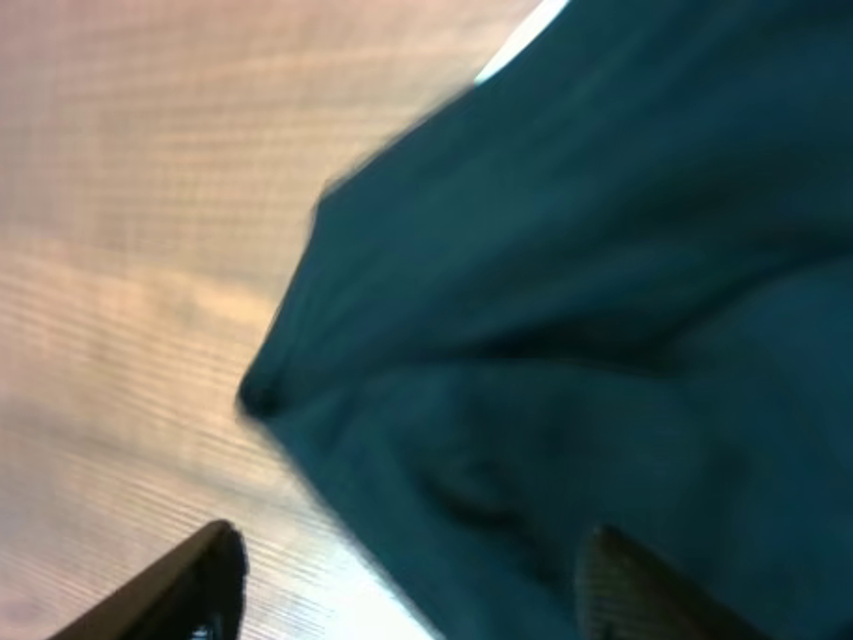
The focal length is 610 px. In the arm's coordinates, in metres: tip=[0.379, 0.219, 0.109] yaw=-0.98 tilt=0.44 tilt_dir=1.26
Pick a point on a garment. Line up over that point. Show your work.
Garment: pixel (644, 323)
Where the gripper would land: (505, 410)
Offset right in the image ~ 0.043 m
Offset up in the image ~ 0.030 m
Image right, in the arm's axes = (cos(yaw), sin(yaw)) = (cos(-0.98), sin(-0.98)) = (0.557, -0.830)
Image up, in the arm's axes = (-sin(yaw), cos(yaw)) = (0.830, 0.557)
Move = offset right * image right + offset up * image up = 0.043 * (0.557, -0.830) + 0.030 * (0.830, 0.557) = (0.049, -0.019) m
Goal = tip + move = (0.379, 0.219) + (0.049, -0.019) = (0.428, 0.200) m
Length of the move = sqrt(0.049**2 + (-0.019)**2) = 0.053 m
Already lined up (within 0.02 m)? 0.053 >= 0.02, so no
